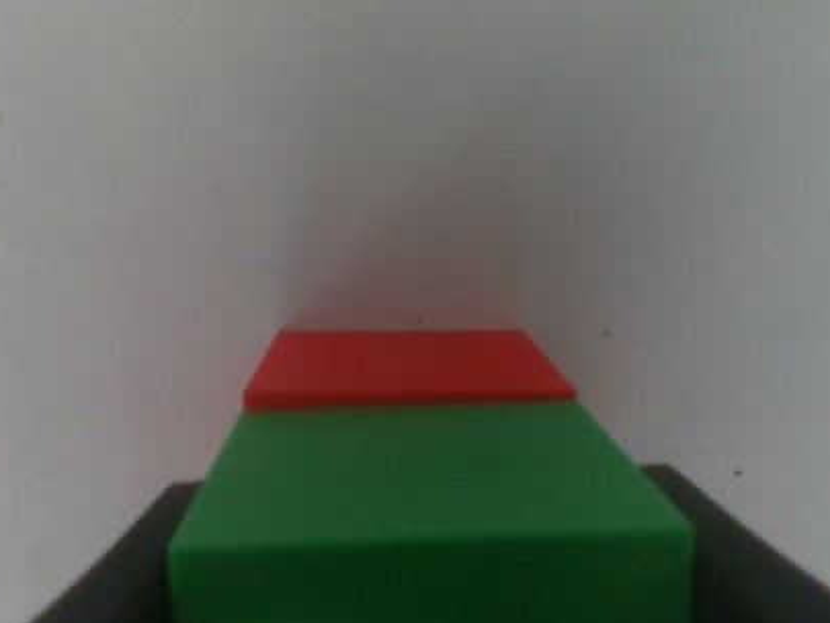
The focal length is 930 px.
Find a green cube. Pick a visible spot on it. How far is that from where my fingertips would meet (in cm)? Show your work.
Where the fingertips would meet: at (441, 543), depth ≈ 11.9 cm
Green cube: at (417, 544), depth ≈ 9.3 cm
Forward = object depth − fingertip depth = 9.3 − 11.9 = -2.6 cm
Right of the fingertips ≈ -0.3 cm
Down from the fingertips ≈ -0.6 cm
Distance = √(forward² + right² + down²) = √((-2.6)² + (-0.3)² + (-0.6)²) = 2.7 cm
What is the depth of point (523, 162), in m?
0.176
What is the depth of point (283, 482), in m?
0.110
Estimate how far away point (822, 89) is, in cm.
17.5
